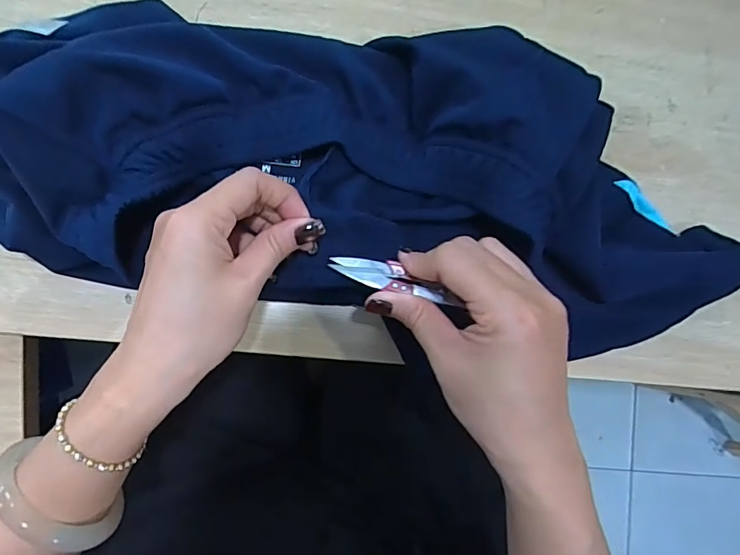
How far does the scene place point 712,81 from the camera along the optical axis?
39.4cm

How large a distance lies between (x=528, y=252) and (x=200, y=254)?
0.664ft

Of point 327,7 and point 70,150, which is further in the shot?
point 327,7

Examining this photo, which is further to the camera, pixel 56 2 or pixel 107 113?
pixel 56 2

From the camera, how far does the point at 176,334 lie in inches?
8.13

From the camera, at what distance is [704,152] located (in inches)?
15.46

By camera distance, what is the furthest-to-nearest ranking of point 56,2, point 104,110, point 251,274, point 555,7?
point 555,7, point 56,2, point 104,110, point 251,274

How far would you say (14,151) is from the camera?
0.799 ft

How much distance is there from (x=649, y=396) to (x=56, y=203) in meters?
1.348

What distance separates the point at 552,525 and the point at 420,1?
0.347 m

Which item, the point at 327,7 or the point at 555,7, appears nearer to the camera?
the point at 327,7

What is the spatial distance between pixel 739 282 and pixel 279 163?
12.67 inches

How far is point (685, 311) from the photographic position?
365 mm

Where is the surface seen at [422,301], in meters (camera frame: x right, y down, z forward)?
(0.026, 0.013, 0.264)

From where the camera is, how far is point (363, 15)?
34.2 centimetres

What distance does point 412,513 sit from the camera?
35.6cm

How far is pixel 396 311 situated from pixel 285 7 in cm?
23.8

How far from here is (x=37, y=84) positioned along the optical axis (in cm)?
24.3

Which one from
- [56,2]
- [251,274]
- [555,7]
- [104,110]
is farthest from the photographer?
[555,7]

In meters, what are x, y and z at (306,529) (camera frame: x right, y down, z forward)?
(-0.048, 0.178, 0.327)

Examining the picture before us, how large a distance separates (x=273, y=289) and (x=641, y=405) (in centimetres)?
122.1

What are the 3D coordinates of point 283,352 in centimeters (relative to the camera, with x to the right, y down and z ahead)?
(-6.4, 5.4, 32.9)

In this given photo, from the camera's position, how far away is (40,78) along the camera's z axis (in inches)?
9.57
